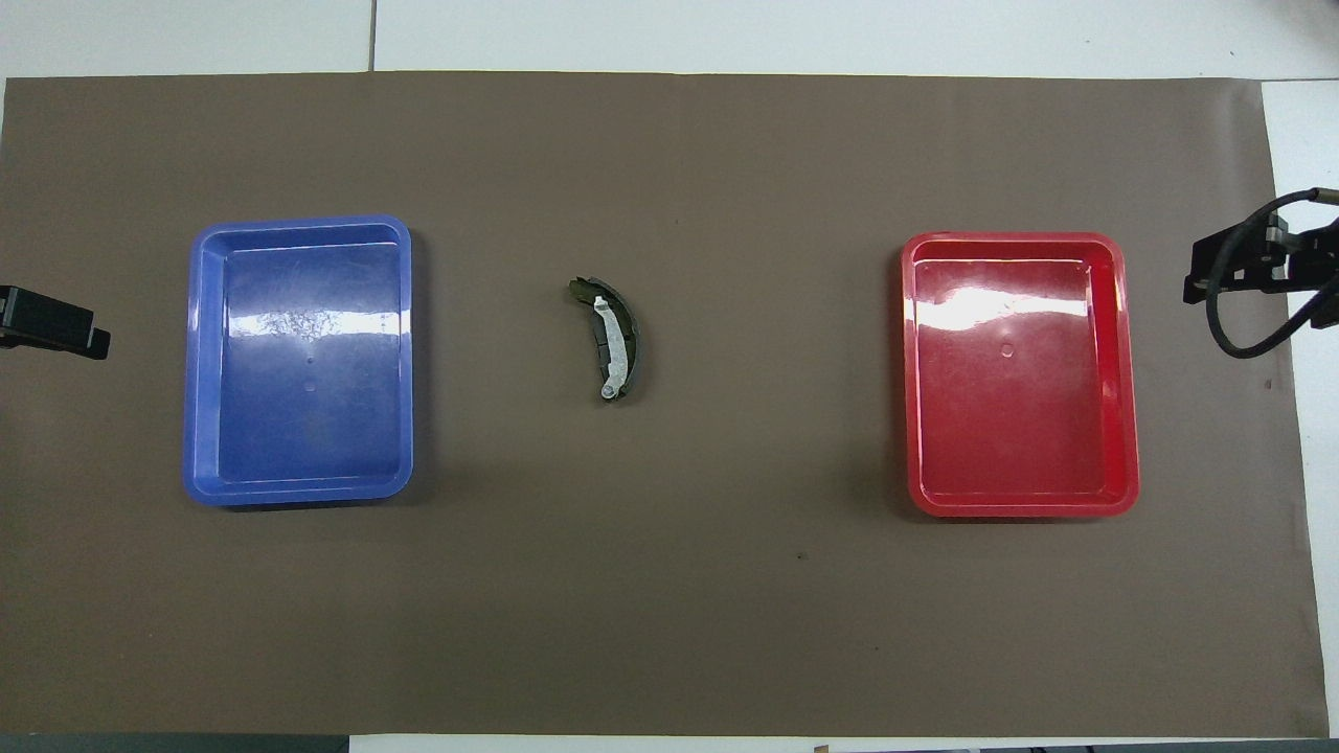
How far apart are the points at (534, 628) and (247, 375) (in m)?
0.453
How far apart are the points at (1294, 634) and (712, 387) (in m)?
0.720
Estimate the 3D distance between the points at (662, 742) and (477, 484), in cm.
36.2
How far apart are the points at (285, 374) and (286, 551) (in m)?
0.207
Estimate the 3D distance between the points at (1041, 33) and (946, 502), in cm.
61.0
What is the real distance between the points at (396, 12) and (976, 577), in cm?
99.9
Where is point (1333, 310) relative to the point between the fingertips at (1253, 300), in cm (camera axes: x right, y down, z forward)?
4.1, 0.9, -1.9
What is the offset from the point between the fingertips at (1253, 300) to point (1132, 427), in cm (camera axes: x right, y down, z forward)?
10.2, 11.4, 29.6
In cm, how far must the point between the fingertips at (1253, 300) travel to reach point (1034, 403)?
33.4
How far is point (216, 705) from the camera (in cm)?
81.1
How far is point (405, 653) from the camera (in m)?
0.816
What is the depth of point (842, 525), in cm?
84.0
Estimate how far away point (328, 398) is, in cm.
84.9
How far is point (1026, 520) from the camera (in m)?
0.833
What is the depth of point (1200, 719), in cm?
81.2
